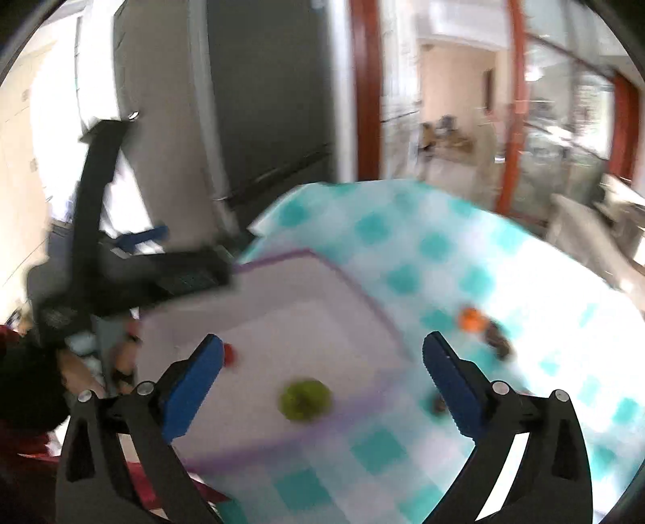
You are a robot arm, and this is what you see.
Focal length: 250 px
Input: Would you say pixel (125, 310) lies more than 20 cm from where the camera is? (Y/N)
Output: N
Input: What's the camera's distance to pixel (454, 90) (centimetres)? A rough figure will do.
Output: About 288 cm from the camera.
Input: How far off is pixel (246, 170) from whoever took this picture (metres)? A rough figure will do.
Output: Pixel (246, 170) sits about 0.68 m away.
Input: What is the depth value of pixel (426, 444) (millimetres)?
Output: Looks like 275 mm.
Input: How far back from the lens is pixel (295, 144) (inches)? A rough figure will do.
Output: That's 34 in.
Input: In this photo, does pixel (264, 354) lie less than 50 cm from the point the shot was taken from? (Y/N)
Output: Y
